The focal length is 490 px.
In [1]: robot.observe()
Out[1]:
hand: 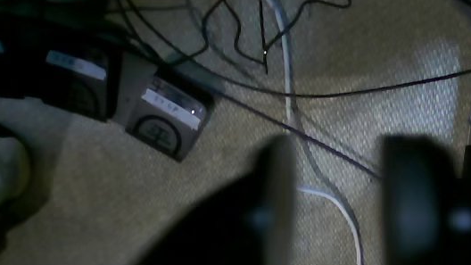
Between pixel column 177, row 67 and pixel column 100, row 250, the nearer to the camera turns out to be pixel column 177, row 67.
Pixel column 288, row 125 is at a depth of 76.2 cm.
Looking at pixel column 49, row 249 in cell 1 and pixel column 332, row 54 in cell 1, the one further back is pixel column 49, row 249 in cell 1.
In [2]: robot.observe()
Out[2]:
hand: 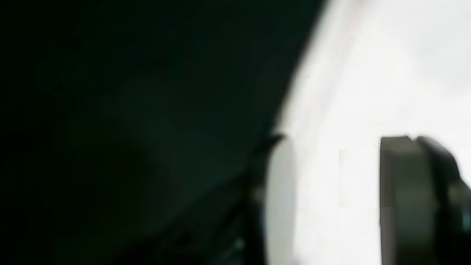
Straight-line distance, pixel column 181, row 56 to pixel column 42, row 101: 4.9 cm.
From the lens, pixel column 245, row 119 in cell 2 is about 18.8 cm away.
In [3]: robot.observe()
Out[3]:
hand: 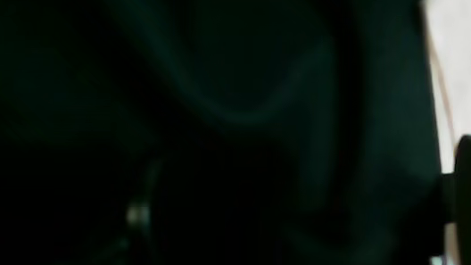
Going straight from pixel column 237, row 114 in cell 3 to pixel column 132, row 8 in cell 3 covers 5.2 cm.
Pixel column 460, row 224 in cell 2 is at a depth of 8.0 cm.
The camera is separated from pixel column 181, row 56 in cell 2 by 19.7 cm.
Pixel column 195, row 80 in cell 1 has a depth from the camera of 77.9 cm.
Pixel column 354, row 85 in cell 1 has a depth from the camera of 71.4 cm.
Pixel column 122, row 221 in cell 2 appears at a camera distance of 17.0 cm.
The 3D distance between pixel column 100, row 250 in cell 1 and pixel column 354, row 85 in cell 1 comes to 55.6 cm.
